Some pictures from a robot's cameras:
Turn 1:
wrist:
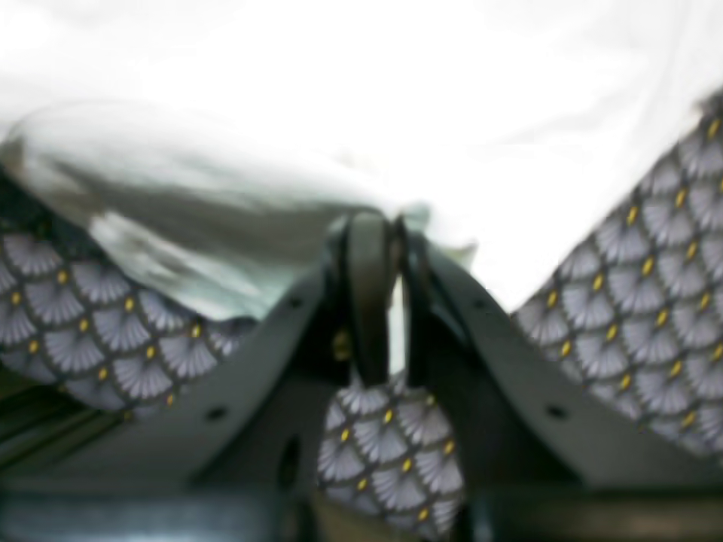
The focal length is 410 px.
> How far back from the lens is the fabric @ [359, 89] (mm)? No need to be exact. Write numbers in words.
one hundred ninety-eight millimetres
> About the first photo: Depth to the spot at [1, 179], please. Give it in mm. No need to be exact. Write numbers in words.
two hundred thirty-seven millimetres
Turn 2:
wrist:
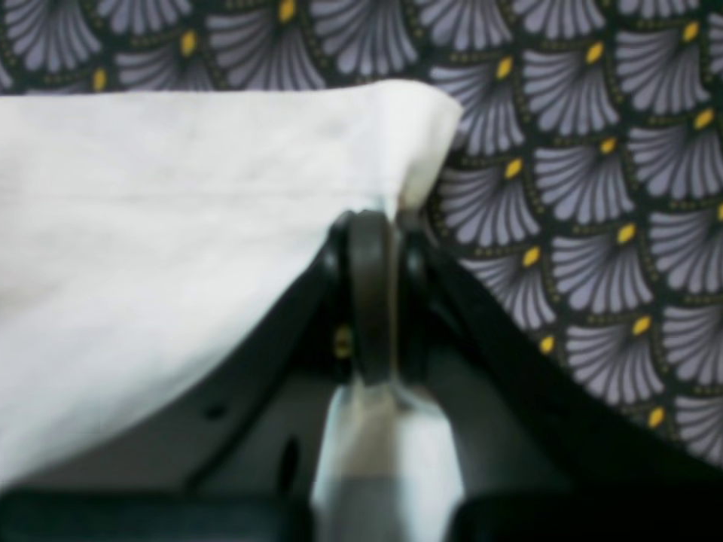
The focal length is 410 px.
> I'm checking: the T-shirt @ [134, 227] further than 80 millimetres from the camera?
yes
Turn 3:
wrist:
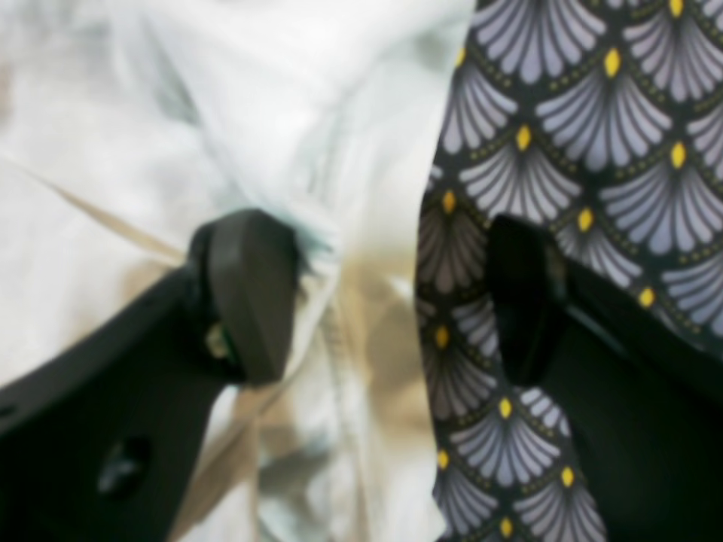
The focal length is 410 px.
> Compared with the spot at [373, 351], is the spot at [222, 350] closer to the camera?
yes
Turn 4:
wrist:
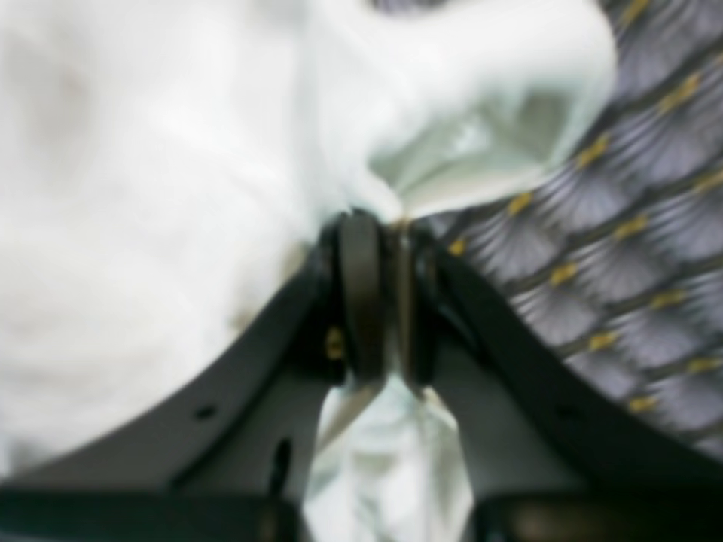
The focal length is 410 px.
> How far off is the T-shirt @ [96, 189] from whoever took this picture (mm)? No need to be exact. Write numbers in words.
one hundred thirty-one millimetres
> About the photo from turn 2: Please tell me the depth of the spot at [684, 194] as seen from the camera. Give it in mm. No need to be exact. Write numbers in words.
one hundred nine millimetres
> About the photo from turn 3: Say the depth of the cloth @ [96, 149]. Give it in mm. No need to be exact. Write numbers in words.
one hundred four millimetres
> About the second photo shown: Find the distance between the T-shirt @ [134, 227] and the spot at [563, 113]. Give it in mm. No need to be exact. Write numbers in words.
one hundred twenty-two millimetres
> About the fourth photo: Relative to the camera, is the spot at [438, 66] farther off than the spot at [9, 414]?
no
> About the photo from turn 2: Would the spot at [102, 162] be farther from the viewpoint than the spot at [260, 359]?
yes
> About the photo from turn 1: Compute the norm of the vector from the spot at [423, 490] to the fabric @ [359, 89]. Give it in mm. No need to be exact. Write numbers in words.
two hundred seventeen millimetres
